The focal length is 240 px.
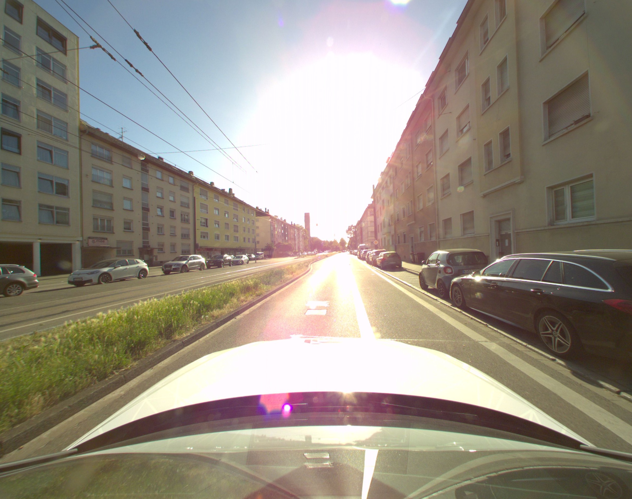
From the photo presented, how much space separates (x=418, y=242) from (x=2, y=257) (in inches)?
1548

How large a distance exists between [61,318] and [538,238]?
15.7 metres

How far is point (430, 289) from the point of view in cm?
925

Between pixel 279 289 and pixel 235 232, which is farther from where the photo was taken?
pixel 235 232

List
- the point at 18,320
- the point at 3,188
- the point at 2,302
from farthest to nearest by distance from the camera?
the point at 3,188 → the point at 2,302 → the point at 18,320

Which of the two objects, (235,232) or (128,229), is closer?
(128,229)

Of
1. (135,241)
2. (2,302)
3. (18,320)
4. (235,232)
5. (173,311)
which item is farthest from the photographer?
(235,232)

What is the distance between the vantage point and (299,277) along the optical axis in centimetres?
1330

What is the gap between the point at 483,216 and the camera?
12.8 m

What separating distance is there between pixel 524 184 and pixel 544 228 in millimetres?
2118

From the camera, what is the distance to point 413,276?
13760mm

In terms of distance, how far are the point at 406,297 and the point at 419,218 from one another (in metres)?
17.5

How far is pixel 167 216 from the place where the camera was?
37218 millimetres

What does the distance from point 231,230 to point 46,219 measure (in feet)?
120

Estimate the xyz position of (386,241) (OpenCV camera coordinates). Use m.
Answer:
(11.80, -1.14, 42.20)

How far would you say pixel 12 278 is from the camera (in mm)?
10454

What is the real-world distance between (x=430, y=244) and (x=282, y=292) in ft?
53.8

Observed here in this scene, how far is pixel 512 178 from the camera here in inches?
405

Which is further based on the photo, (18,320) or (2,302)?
(2,302)

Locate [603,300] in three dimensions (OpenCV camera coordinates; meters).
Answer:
(3.43, 0.63, 2.87)

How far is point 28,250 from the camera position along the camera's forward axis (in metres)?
25.1

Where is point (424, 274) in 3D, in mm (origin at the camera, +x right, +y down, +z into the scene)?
(4053, 1027, 9214)

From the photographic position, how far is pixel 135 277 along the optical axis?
53.7ft
